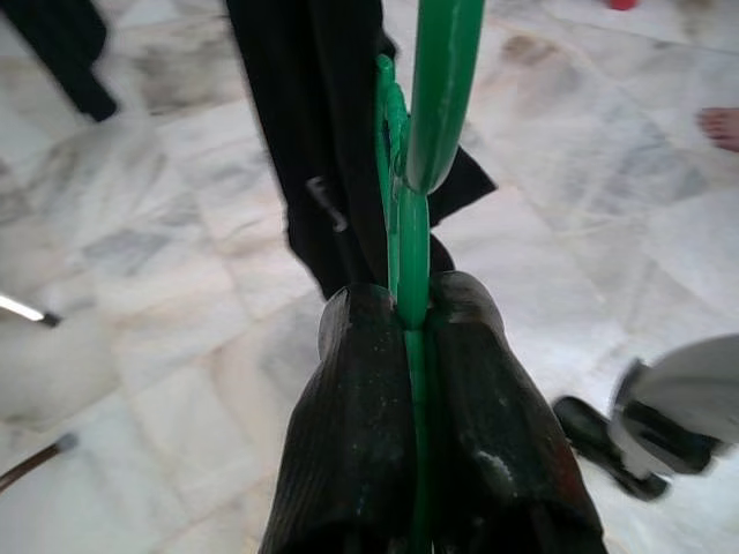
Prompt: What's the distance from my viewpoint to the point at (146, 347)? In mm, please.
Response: I'd say 867 millimetres.

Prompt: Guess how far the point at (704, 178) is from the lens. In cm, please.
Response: Approximately 94.5 centimetres.

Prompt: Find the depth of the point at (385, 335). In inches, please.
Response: 2.8 inches, roughly.

